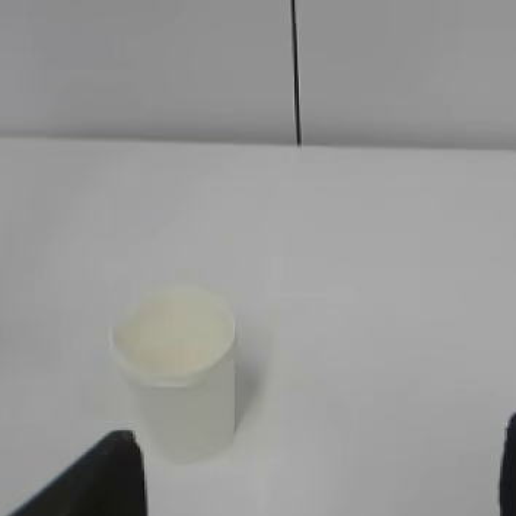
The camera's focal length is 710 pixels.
Give the true size of the cup along its longest axis. Spell it out. Answer: ten centimetres
Find the true width of the cup. Spell it out. Answer: six centimetres
What's the depth to the cup? Spell it out. Answer: forty-five centimetres
